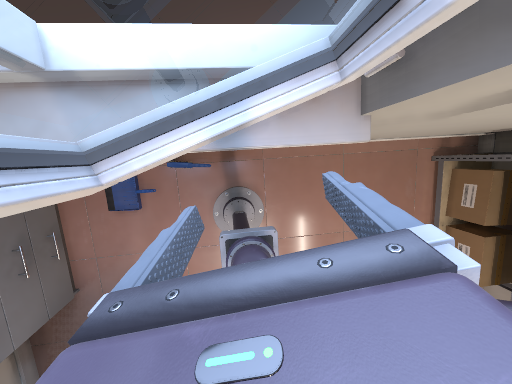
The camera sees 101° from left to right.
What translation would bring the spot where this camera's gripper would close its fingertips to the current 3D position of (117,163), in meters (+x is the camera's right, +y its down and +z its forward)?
(-0.229, -0.055, 0.159)

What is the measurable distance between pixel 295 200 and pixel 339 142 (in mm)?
1108

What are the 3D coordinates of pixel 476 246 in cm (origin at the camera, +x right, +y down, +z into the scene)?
(150.8, 37.3, 145.0)

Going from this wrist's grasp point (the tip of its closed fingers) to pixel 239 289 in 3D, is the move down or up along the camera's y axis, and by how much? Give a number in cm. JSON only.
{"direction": "down", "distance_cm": 2.1}

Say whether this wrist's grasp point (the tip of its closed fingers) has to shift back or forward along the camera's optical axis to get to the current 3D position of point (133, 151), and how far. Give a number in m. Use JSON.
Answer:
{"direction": "forward", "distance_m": 0.160}

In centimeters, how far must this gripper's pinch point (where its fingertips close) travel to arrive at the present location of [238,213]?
118.9

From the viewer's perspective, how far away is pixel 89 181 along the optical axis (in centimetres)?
32.4

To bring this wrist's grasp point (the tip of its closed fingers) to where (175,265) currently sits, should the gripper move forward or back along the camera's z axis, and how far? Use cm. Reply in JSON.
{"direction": "back", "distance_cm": 5.5}

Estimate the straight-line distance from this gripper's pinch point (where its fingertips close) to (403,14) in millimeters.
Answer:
258

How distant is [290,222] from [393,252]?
1567 mm

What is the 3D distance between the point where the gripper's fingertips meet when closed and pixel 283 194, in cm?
138.8

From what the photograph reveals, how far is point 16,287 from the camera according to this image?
1047 mm

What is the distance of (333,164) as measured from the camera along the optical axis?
1.570m

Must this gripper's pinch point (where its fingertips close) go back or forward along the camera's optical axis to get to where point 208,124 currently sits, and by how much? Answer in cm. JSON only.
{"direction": "forward", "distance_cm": 16.7}

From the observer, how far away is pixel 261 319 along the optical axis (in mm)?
52

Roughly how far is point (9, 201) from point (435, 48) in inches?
21.54

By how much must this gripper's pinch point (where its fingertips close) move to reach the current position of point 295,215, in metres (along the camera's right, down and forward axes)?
(0.293, 0.168, 1.410)

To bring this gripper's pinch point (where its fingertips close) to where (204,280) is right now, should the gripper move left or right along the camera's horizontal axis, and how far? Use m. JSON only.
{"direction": "left", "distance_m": 0.022}

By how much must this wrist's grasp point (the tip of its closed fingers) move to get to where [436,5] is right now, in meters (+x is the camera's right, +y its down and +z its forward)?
(0.165, -0.184, 0.013)

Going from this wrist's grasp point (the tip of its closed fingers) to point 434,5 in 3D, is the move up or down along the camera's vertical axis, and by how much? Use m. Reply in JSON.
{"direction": "up", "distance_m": 0.185}
